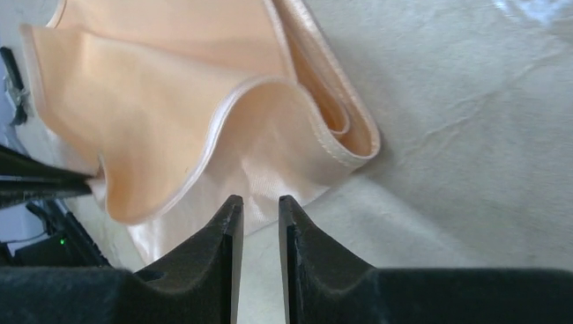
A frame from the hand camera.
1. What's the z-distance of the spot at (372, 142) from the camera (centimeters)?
15.3
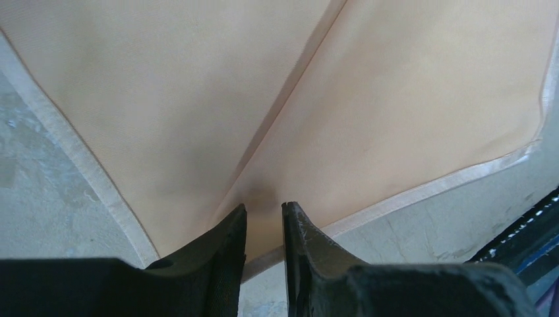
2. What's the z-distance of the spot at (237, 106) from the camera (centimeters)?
13.1
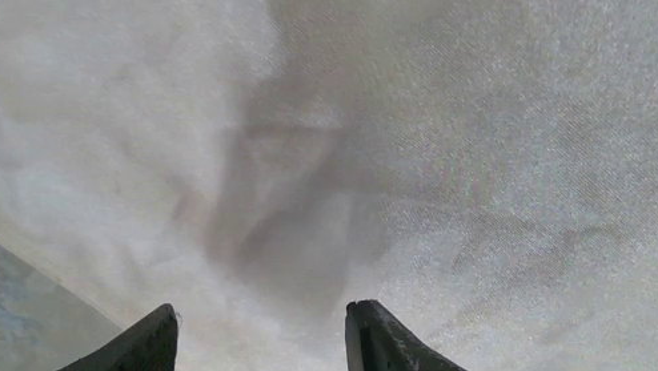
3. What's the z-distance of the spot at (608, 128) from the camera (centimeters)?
12.8
